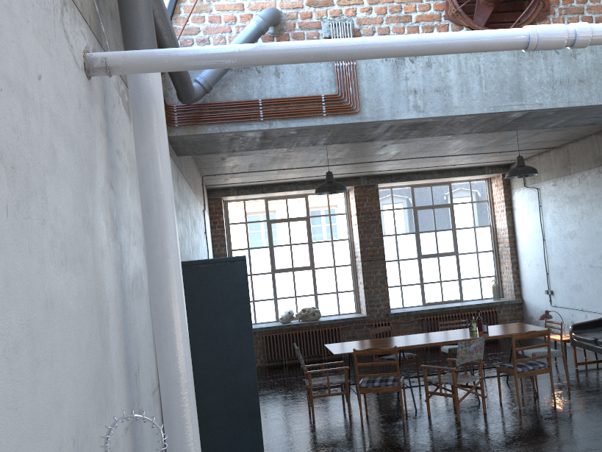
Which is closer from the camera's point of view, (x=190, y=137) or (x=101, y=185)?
(x=101, y=185)

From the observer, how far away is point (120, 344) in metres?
2.83

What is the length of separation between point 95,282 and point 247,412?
122 inches

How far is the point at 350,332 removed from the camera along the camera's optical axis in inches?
562

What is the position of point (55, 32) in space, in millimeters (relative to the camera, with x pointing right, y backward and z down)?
(-828, -2226, -651)

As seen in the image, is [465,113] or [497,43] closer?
[497,43]

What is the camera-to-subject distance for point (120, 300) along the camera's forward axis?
2946mm

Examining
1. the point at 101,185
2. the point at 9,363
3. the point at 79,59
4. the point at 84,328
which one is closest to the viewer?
the point at 9,363

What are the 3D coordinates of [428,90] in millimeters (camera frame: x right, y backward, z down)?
(1199, -6100, -1263)

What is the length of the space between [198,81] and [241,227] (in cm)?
941

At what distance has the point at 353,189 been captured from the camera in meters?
14.5

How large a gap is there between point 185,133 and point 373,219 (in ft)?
29.6

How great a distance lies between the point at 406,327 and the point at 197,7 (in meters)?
9.94

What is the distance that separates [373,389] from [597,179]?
582 cm

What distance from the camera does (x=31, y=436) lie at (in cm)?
161

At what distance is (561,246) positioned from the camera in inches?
499

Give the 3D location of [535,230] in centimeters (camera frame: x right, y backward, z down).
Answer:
(497, -1371, 9)

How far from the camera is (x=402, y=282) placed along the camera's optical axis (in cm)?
1525

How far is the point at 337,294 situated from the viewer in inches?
593

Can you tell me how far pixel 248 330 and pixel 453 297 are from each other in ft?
35.7

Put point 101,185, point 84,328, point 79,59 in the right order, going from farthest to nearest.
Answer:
1. point 101,185
2. point 79,59
3. point 84,328

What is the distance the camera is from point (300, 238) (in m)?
15.1
